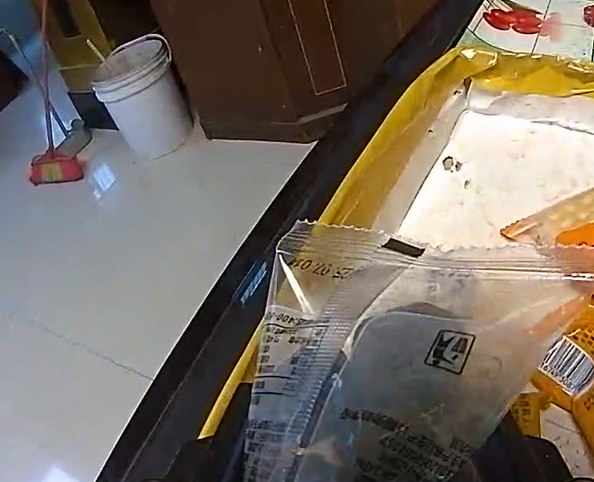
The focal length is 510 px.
[request] ok so the yellow-rimmed white tray at pixel (558, 133) and pixel (38, 204), which one is further away from the camera in this shot
[reply] pixel (38, 204)
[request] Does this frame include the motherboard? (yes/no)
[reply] no
